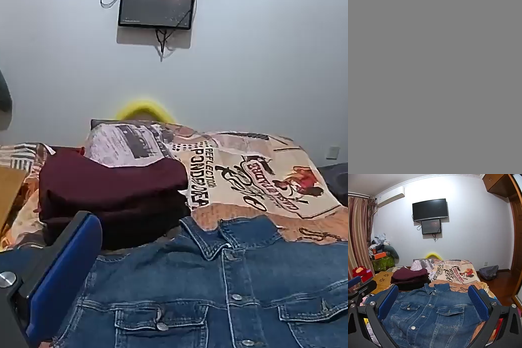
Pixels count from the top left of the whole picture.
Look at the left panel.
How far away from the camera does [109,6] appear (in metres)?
1.485

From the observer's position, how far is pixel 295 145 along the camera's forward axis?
1095 millimetres

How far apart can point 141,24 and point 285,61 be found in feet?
2.824

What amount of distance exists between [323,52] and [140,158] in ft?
4.607

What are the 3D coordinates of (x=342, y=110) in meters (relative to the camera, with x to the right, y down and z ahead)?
(1.103, -0.399, 1.764)

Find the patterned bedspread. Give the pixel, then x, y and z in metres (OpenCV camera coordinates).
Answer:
(279,185), at (0.316, 0.039, 0.889)

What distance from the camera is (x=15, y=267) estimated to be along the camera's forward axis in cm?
46.6

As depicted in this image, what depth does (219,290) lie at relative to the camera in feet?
1.456

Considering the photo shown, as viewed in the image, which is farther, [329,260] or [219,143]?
[219,143]

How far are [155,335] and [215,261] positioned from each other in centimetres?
19.1

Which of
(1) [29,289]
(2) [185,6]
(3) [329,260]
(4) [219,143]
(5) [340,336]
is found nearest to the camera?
(1) [29,289]

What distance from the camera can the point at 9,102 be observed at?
1640 mm

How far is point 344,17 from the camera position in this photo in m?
1.493

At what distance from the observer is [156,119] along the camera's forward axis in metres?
1.755

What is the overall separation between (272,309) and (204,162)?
58.6 cm

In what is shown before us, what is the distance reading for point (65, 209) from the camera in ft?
1.605

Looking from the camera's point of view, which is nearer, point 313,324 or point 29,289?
point 29,289

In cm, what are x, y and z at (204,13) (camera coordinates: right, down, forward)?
(14.4, -87.1, 150.9)

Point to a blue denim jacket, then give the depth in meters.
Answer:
(238, 330), 0.357 meters
